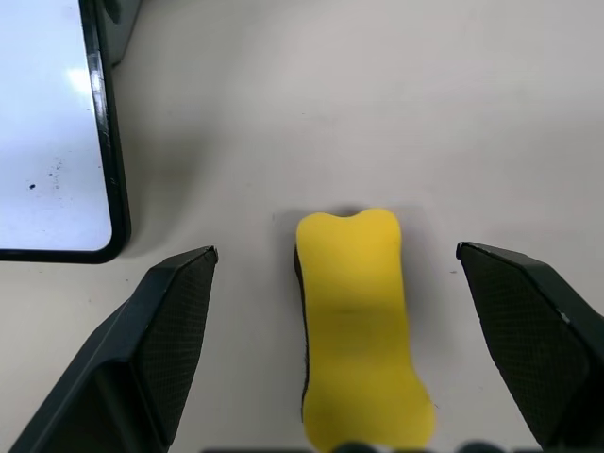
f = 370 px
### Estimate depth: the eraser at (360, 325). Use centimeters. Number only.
11.0

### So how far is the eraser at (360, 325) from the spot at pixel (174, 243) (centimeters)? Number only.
7.3

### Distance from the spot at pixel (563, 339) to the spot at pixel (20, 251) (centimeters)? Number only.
16.2

